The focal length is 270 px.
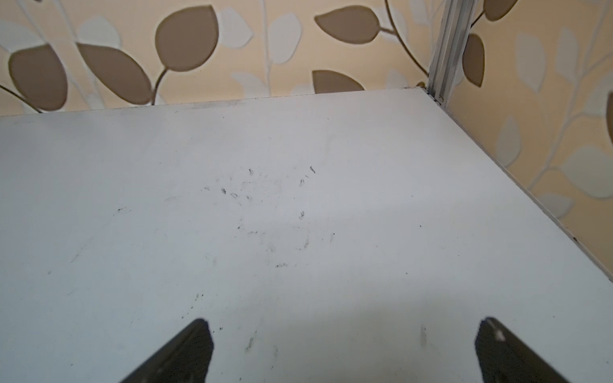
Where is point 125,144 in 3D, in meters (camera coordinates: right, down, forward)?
(-0.240, -0.060, 0.394)

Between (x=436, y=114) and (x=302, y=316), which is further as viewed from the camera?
(x=436, y=114)

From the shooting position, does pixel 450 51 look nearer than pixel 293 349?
No

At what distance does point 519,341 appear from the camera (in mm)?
77

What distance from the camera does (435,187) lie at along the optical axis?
292 mm

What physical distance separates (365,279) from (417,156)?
186 mm

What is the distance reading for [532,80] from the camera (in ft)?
0.974

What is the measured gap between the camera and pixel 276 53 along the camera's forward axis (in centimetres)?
45.2

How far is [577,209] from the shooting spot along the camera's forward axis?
275 mm

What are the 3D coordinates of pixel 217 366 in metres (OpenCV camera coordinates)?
(-0.057, 0.107, 0.189)

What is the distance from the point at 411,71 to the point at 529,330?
1.427 feet

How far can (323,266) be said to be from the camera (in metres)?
0.234

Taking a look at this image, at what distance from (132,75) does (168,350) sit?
48.6 cm

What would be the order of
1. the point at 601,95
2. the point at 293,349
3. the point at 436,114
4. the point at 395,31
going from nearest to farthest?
the point at 293,349
the point at 601,95
the point at 436,114
the point at 395,31

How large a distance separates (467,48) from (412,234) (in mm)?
340

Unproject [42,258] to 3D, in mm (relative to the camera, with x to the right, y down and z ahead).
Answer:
(-224, 53, 265)

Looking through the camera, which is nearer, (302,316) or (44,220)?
(302,316)

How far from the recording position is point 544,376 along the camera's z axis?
6.3cm

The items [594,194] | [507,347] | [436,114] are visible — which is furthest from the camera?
[436,114]

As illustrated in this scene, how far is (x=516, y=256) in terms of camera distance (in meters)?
0.223

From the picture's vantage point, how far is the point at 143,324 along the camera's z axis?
21.4 cm

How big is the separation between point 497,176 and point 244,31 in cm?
41.4

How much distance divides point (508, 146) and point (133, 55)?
1.883 feet
